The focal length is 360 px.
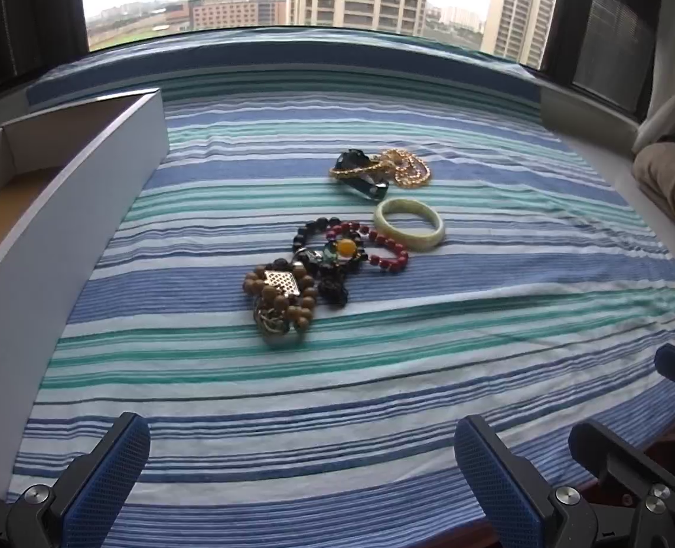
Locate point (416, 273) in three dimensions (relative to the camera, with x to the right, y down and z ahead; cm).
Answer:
(7.4, -0.1, 33.8)

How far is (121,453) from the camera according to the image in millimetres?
78

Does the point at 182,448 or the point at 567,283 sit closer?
the point at 182,448

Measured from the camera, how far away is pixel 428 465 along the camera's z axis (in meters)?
0.209

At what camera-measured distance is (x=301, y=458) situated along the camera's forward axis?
0.674 ft

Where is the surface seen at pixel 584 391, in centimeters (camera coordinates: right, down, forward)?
(22.7, 9.7, 26.1)

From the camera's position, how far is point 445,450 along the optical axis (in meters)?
0.217

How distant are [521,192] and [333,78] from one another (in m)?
0.448

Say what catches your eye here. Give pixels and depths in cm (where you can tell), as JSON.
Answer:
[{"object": "pale green jade bangle", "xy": [410, 222]}, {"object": "brown wooden bead bracelet", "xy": [279, 297]}, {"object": "red bead bracelet", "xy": [382, 248]}, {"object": "long white cardboard box", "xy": [26, 259], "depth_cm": 19.4}]

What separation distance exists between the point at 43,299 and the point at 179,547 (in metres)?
0.211

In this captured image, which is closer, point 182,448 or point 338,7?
point 182,448

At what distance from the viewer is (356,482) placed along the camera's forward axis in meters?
0.197

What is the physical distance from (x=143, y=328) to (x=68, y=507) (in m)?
0.229

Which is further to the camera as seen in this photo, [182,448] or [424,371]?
[424,371]

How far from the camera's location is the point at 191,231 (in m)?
0.348

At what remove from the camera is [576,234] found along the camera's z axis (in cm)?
44.7

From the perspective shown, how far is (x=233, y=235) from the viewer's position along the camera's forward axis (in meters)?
0.351

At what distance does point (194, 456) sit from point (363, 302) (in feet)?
0.592
